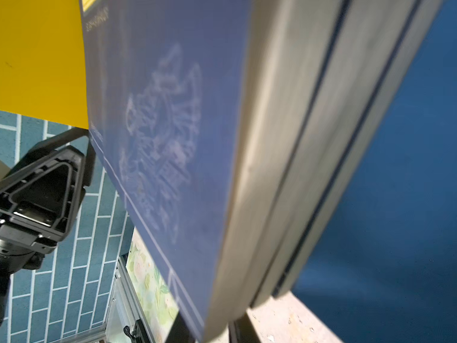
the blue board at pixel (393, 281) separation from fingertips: 7 cm
